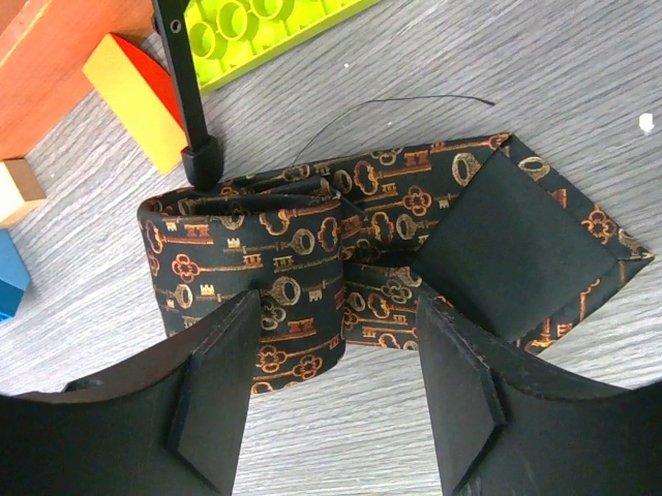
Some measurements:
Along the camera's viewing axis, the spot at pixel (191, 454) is 8.3 centimetres out.
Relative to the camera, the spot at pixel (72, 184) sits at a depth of 24.4 centimetres.
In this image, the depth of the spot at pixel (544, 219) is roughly 14.1 centimetres.
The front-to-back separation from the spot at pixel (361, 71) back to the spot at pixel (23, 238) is 12.3 centimetres.
